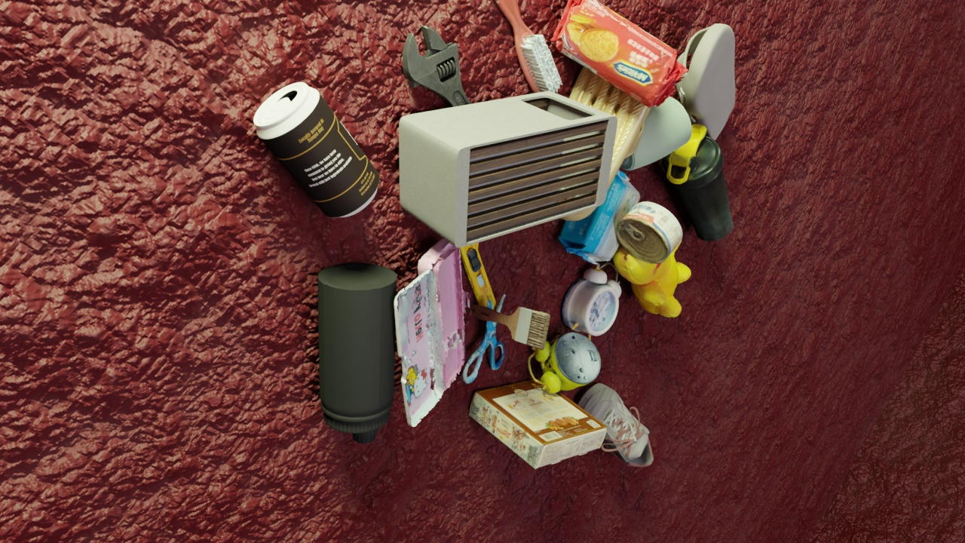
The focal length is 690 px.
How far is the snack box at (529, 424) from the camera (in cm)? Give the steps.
Opposite edges: (469, 411), (606, 432)
Physical size across the line of sight ≈ 20.2 cm
Apparent size = √((606 − 469)² + (432 − 411)²) = 139 px
Depth = focal length × physical size ÷ apparent size = 690 × 20.2 ÷ 139 = 100.3 cm
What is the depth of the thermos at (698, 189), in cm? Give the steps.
Opposite edges: (684, 144), (729, 233)
Physical size across the line of sight ≈ 16.8 cm
Apparent size = √((729 − 684)² + (233 − 144)²) = 100 px
Depth = focal length × physical size ÷ apparent size = 690 × 16.8 ÷ 100 = 115.9 cm
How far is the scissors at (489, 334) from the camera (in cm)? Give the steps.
Opposite edges: (503, 294), (468, 384)
Physical size across the line of sight ≈ 13.6 cm
Apparent size = √((503 − 468)² + (384 − 294)²) = 97 px
Depth = focal length × physical size ÷ apparent size = 690 × 13.6 ÷ 97 = 96.7 cm
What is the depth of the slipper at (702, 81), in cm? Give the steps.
Opposite edges: (714, 23), (714, 140)
Physical size across the line of sight ≈ 18.3 cm
Apparent size = 140 − 23 = 117 px
Depth = focal length × physical size ÷ apparent size = 690 × 18.3 ÷ 117 = 107.9 cm
